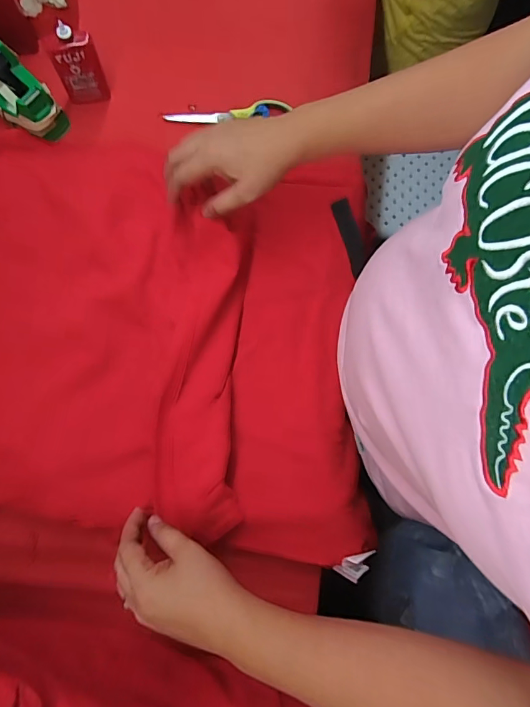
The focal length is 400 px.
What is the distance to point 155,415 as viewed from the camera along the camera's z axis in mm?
495

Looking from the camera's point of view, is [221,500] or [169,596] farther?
[221,500]

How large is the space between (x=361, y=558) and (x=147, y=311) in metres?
0.39

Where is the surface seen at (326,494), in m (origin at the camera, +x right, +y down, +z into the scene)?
(0.072, 0.171, 0.524)

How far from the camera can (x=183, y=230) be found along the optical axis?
0.49 m

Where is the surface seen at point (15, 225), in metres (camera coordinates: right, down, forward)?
(-0.318, -0.163, 0.472)

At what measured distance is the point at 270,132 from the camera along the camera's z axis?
39.3 cm

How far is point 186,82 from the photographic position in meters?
0.65

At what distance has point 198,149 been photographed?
40.6 cm

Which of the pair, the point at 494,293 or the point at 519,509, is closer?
the point at 519,509

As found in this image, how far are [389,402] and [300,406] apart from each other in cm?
22.7

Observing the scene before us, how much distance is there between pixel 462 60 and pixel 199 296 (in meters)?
0.35

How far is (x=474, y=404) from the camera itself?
222 mm

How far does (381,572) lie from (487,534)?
2.546ft

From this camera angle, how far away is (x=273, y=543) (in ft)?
1.63

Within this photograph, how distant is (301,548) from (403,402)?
29.1 centimetres

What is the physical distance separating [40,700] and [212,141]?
20.94 inches

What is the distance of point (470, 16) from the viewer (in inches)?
26.12

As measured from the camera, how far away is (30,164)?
0.48 metres

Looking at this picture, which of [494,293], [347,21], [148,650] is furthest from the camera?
[347,21]

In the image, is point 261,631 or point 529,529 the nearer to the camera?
point 529,529

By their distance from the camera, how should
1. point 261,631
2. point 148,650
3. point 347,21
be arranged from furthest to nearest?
point 347,21, point 148,650, point 261,631

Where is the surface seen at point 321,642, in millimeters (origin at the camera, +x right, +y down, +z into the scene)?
(42, 228, 347)
